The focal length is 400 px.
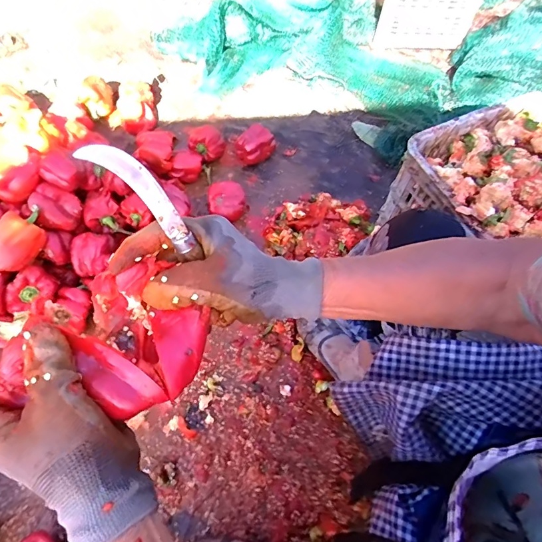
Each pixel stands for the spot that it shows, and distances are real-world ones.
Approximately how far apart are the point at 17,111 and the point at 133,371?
882mm

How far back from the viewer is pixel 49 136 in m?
0.749

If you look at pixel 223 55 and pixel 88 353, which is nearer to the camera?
pixel 88 353

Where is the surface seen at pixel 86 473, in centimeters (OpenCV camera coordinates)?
(-10.7, 11.7, 23.2)

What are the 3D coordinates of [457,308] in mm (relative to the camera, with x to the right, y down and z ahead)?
(142, 28, 310)

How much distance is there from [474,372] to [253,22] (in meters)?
0.970

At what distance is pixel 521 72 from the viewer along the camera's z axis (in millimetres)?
715

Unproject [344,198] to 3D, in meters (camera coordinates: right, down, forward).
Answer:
(0.163, -0.163, 0.883)

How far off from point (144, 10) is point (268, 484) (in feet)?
3.882

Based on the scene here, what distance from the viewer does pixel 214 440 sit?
2.214ft

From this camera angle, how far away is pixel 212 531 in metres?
0.607

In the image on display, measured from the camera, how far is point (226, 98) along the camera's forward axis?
101.3 centimetres

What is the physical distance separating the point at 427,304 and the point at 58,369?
265 mm

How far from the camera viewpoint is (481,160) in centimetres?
55.5

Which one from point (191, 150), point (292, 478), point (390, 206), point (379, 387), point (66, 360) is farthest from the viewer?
point (191, 150)

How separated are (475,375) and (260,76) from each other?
2.971 ft

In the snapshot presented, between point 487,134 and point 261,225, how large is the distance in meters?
0.450

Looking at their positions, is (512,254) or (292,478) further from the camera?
(292,478)

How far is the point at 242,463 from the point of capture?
65.3 cm

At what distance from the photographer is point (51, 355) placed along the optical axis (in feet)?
0.841

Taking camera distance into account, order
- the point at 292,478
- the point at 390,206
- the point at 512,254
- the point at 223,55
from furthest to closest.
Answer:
the point at 223,55 > the point at 390,206 > the point at 292,478 > the point at 512,254

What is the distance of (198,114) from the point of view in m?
1.042
